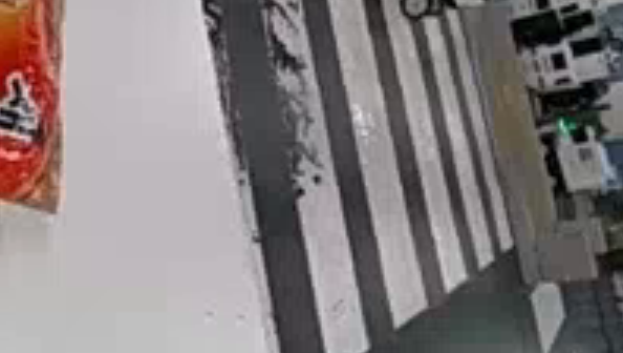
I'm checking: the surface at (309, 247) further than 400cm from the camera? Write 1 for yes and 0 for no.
0
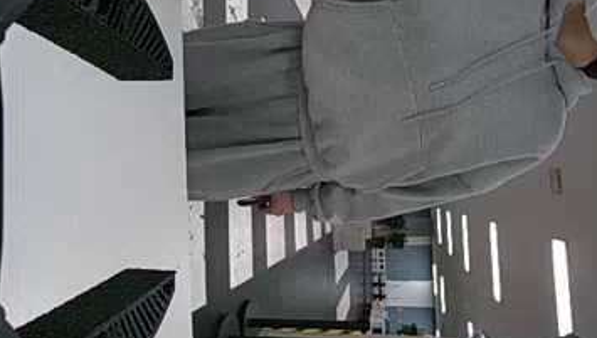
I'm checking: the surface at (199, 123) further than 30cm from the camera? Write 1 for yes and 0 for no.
1
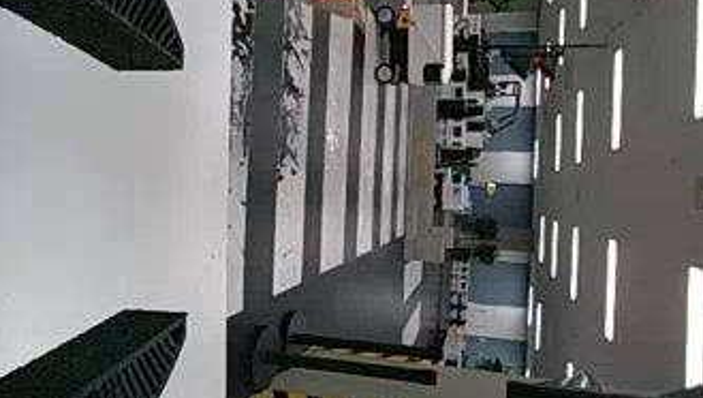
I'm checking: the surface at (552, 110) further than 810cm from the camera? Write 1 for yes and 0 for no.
1
